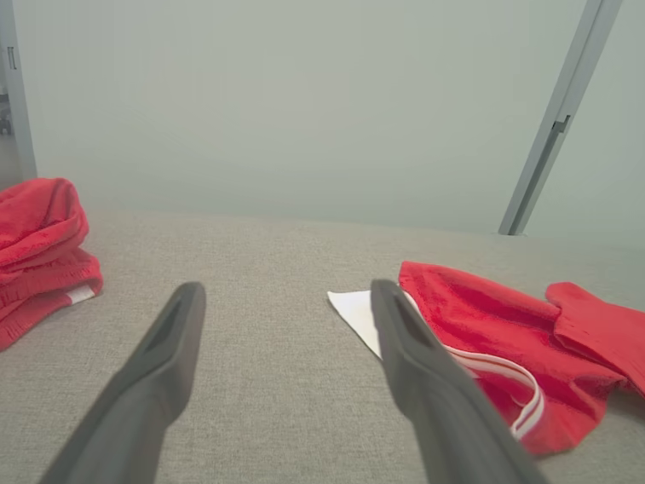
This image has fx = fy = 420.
Report the depth value at the spot at pixel (185, 142). (in inches)
About 30.6 inches from the camera.
How far is the spot at pixel (116, 268) to the spot at pixel (185, 142), in inches?
I'd say 18.4 inches.
the spot at pixel (231, 99) vs the spot at pixel (516, 279), which is further away
I'd go with the spot at pixel (231, 99).
Is it the spot at pixel (156, 241) or the spot at pixel (101, 120) that's farther from the camera?
The spot at pixel (101, 120) is the more distant one.
I'd like the distance from the camera to the spot at pixel (506, 113). (in inches)
Roughly 33.4 inches.
Tell me how far into the scene the spot at pixel (116, 268) sits, measured from the camera. (in inches)
It's roughly 14.4 inches from the lens.
